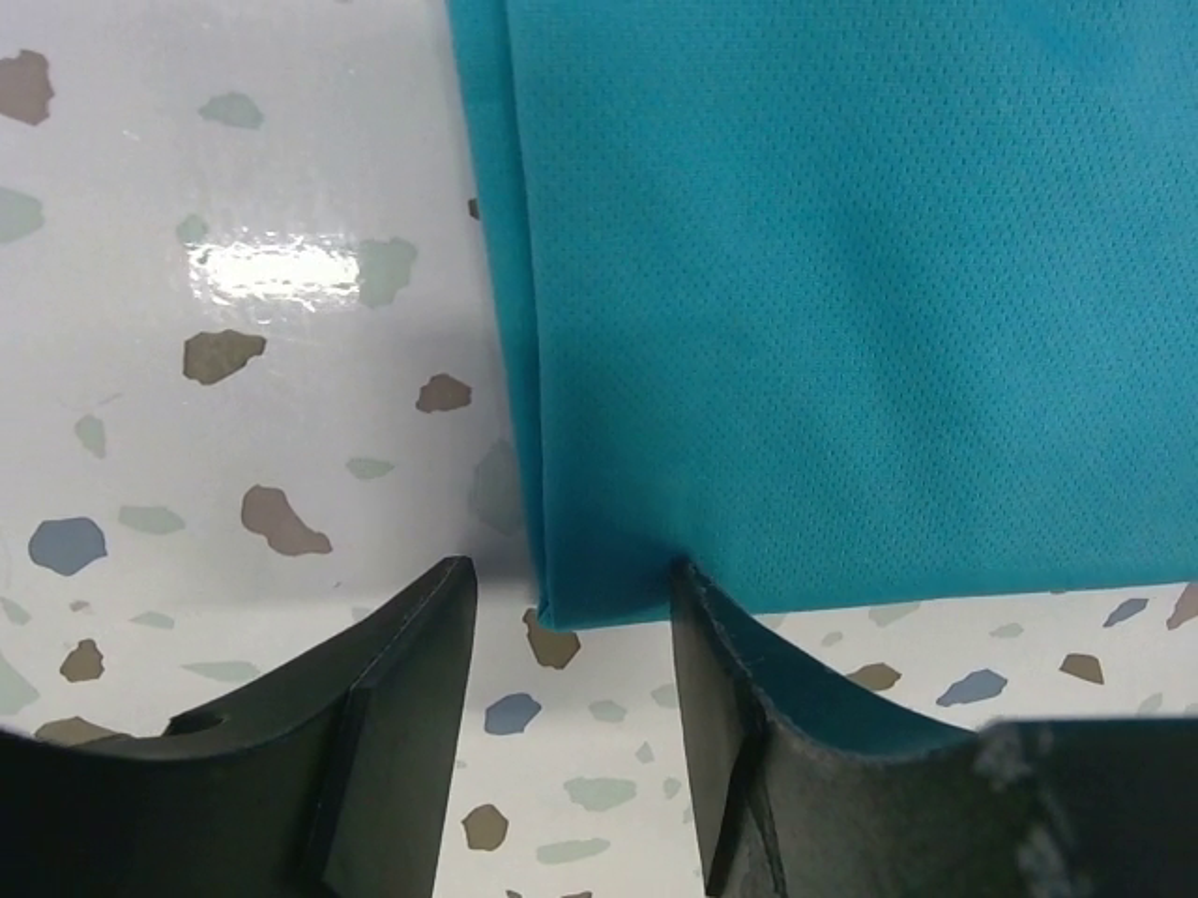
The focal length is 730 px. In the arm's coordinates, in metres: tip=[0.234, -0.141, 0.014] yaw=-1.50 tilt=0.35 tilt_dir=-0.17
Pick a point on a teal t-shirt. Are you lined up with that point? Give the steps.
Teal t-shirt: at (843, 281)
Going straight down, the gripper lands at: (570, 567)
Gap right in the picture: about 0.048 m
Gap up in the picture: about 0.059 m
Picture right, in the arm's axes = (cos(yaw), sin(yaw)) = (cos(-1.50), sin(-1.50)) = (0.071, -0.997)
Picture up, in the arm's axes = (-sin(yaw), cos(yaw)) = (0.997, 0.071)
Move = gap right * picture right + gap up * picture up = 0.048 * (0.071, -0.997) + 0.059 * (0.997, 0.071) = (0.062, -0.044) m
New position = tip + move = (0.234, -0.141) + (0.062, -0.044) = (0.296, -0.185) m
Length of the move = sqrt(0.062^2 + (-0.044)^2) = 0.076 m
Lined up (within 0.02 m)? 0.076 >= 0.02, so no
